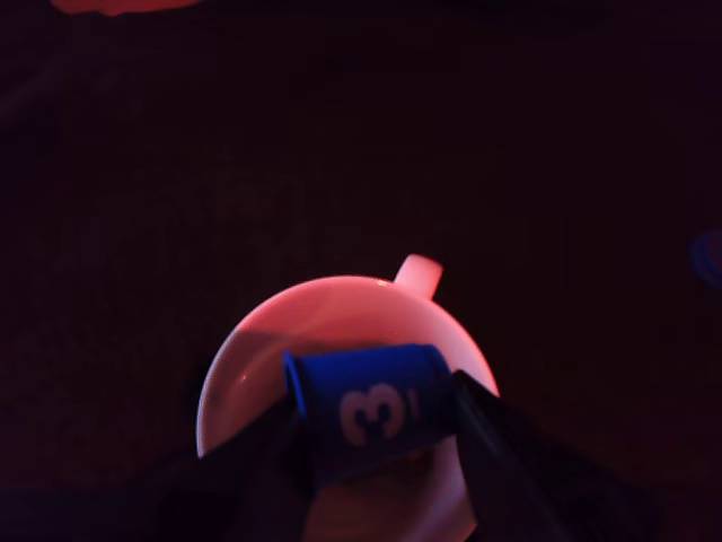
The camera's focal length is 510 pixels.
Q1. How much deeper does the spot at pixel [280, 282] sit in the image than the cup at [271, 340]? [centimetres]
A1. About 8.1 cm

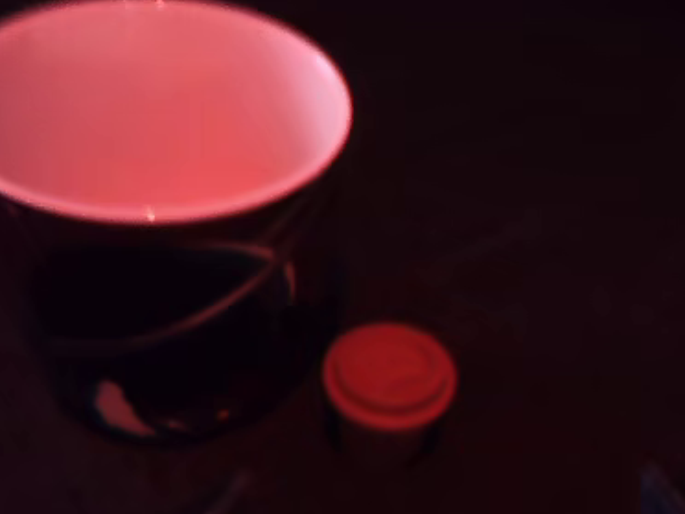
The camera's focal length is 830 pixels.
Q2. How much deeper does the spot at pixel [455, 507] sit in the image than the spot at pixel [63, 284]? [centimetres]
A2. About 2.8 cm

